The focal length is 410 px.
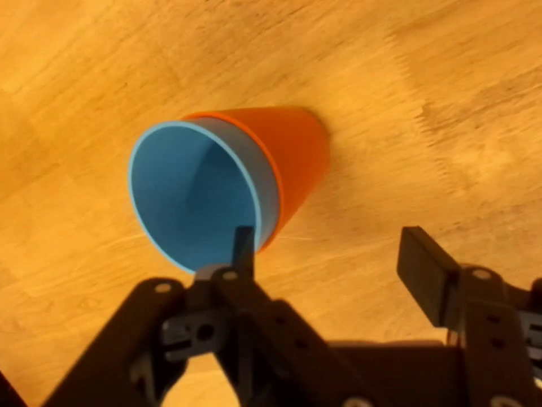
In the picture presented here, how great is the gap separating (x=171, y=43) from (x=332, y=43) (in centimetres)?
10.7

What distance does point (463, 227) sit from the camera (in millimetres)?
265

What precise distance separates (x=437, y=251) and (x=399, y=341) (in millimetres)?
187

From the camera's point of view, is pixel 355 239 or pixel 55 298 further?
pixel 55 298

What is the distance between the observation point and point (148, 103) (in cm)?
29.9

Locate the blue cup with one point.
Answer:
(189, 193)

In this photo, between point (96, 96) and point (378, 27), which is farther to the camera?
point (96, 96)

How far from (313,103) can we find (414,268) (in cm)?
14.0

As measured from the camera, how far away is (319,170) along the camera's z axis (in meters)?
0.251

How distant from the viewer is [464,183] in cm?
25.4

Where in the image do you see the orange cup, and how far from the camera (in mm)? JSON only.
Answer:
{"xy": [300, 147], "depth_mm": 214}

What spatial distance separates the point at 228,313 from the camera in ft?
0.355

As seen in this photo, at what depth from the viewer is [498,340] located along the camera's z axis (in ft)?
0.293

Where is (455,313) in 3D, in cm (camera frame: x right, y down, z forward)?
(5.5, 3.3, 12.6)

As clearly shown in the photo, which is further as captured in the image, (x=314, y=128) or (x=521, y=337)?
(x=314, y=128)

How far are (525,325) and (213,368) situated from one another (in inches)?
12.98

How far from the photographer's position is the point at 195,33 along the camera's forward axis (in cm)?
26.7

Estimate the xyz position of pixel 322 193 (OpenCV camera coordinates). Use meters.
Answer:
(0.035, -0.007, 0.285)

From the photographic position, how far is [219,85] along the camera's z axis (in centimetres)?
27.7
